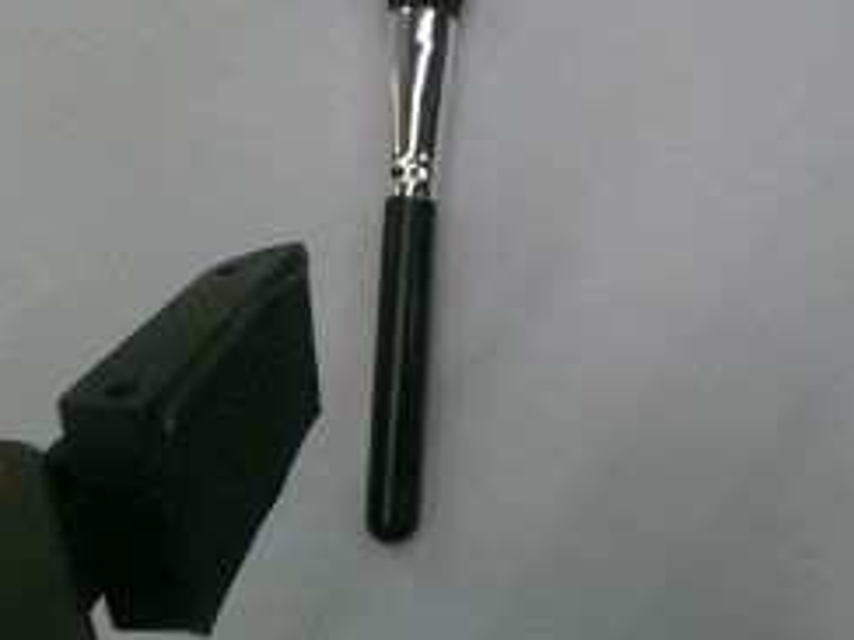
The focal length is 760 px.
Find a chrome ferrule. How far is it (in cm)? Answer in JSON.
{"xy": [421, 26], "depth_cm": 17.9}
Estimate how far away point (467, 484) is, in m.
0.173
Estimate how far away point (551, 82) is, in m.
0.192
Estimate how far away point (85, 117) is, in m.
0.179
